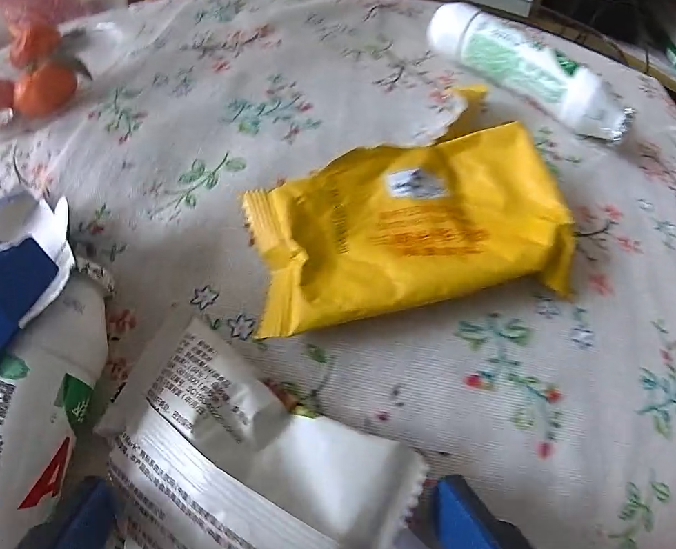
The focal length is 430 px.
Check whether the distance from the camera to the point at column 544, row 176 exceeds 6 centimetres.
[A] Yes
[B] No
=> A
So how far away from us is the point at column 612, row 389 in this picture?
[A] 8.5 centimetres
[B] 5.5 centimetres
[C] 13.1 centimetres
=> C
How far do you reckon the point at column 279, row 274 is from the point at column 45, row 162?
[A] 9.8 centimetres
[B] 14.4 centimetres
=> B
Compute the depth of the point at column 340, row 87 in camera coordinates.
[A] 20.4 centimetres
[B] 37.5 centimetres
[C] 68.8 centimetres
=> A
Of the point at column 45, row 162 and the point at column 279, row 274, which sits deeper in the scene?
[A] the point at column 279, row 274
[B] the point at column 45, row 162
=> B
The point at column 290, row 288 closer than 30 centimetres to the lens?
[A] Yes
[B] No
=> A
